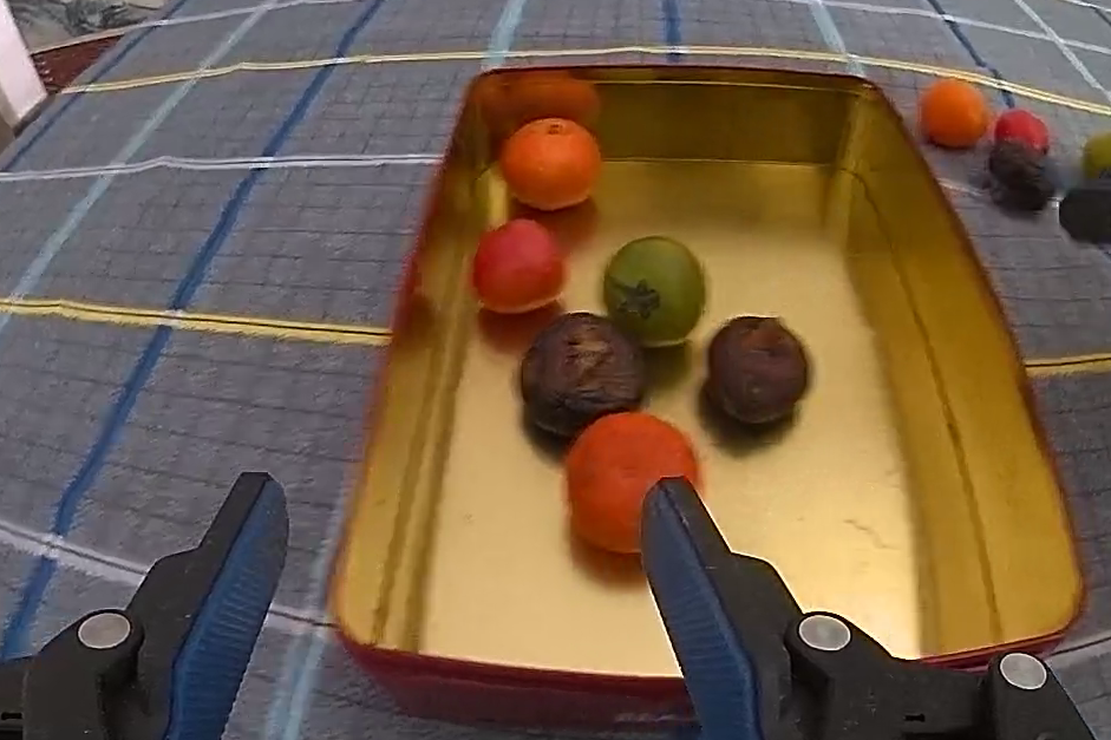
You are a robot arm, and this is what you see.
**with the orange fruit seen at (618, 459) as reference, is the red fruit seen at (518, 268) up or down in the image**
up

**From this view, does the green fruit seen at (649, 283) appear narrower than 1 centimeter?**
No.

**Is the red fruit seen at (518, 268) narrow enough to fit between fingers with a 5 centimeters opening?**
Yes.

